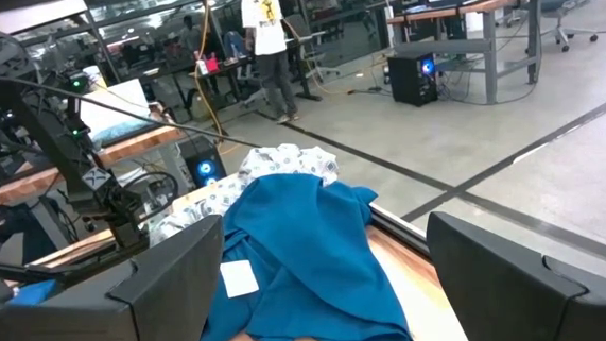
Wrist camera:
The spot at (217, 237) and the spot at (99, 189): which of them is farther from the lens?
The spot at (99, 189).

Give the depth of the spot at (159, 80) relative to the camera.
4516mm.

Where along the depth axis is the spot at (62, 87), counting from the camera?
556mm.

